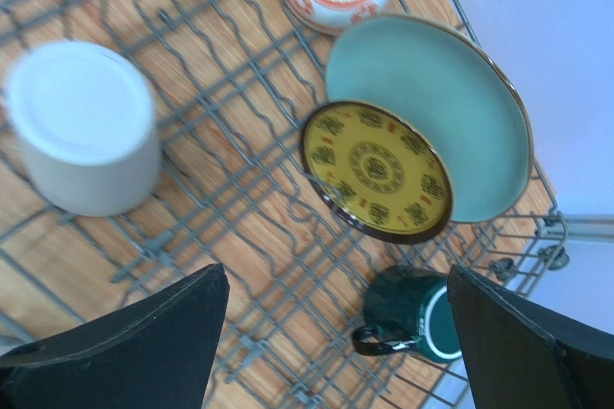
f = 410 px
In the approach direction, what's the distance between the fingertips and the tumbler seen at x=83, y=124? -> 7.5 cm
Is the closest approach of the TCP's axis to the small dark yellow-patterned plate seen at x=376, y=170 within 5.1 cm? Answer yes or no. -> No
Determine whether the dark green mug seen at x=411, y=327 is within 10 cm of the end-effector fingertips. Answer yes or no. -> No
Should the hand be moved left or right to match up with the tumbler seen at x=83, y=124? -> Left
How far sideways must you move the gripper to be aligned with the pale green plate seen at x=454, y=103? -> 8.5 cm right
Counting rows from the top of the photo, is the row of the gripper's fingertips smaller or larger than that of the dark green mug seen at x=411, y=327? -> Smaller
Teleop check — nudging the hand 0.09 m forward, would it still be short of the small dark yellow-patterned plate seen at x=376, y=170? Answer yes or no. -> Yes
